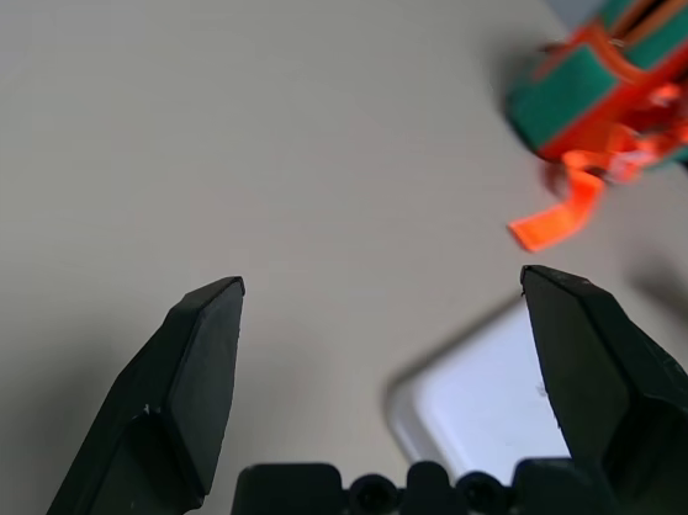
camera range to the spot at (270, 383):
21.8 centimetres
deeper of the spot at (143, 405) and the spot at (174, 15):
the spot at (174, 15)
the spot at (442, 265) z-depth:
32.3 centimetres
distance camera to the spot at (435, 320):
29.3 centimetres
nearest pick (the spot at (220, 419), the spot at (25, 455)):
the spot at (220, 419)
